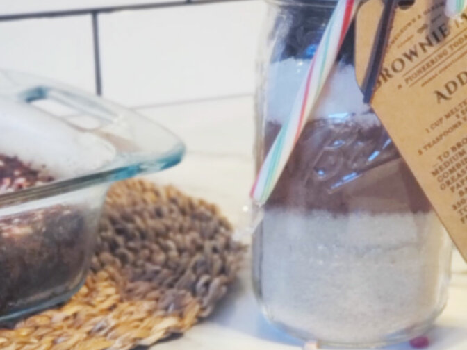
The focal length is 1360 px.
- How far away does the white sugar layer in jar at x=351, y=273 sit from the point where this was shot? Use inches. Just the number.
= 24.9
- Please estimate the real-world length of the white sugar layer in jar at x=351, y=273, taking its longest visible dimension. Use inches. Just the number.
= 3.6
